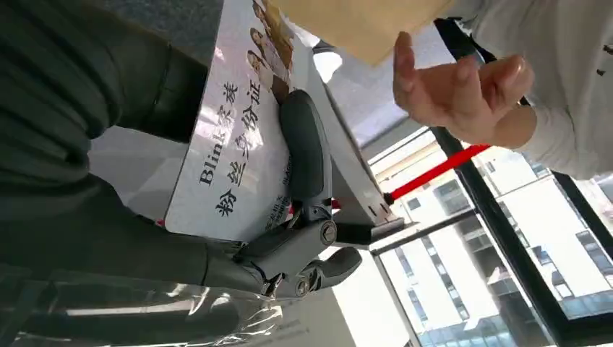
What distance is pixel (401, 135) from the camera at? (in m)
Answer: 3.736 metres
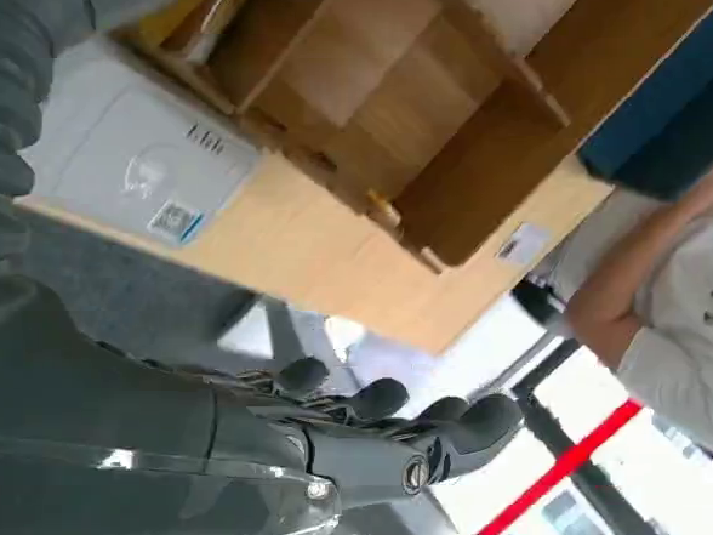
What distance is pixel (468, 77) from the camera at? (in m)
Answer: 0.285 metres
